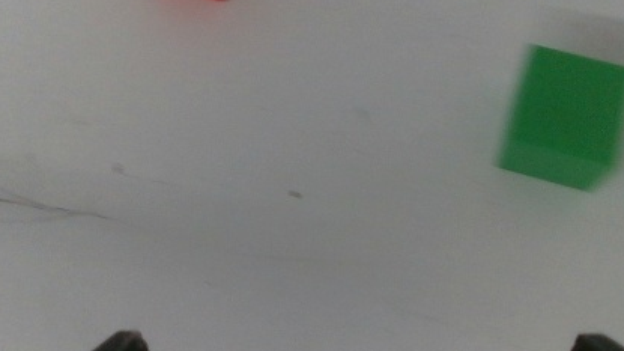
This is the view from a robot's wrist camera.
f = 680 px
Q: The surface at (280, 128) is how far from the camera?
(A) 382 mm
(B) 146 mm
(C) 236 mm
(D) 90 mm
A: (A) 382 mm
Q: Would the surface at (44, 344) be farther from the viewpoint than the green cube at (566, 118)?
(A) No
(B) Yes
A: (B) Yes
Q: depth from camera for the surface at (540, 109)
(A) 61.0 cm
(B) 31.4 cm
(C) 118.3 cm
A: (B) 31.4 cm
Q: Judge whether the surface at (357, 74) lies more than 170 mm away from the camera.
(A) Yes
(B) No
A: (A) Yes
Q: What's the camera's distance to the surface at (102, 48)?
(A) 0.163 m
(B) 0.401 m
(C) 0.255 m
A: (B) 0.401 m
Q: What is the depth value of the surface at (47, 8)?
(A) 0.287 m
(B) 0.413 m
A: (B) 0.413 m
